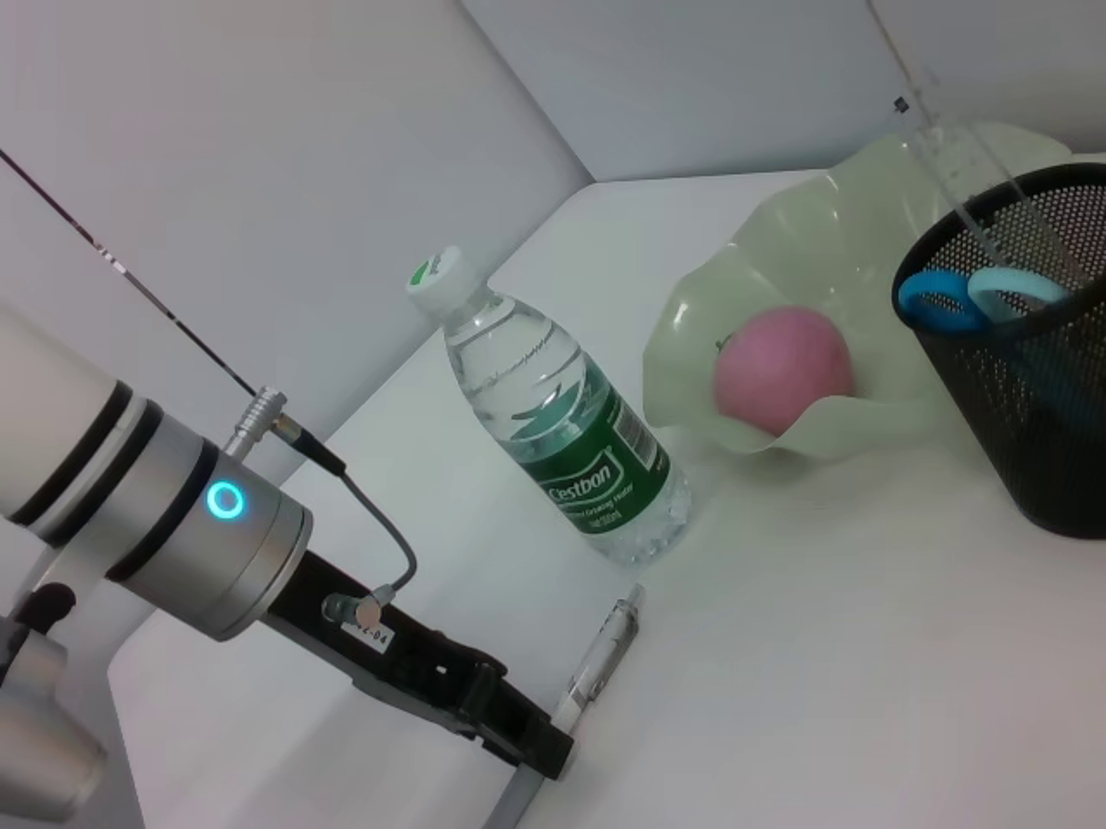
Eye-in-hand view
[request] Reading the picture like a line of English text, which of the pen at pixel x=603, y=650 or the pink peach at pixel x=788, y=370 would you reach last?
[reply] The pink peach.
[request] Asked to hand over the right-hand one of the two as seen in the picture, which would you give, the pink peach at pixel x=788, y=370 or the pen at pixel x=603, y=650?
[reply] The pink peach.
[request] If you rotated this photo by 180 degrees, would the pink peach at pixel x=788, y=370 be the lower of the two, compared with the pen at pixel x=603, y=650?
[reply] Yes.
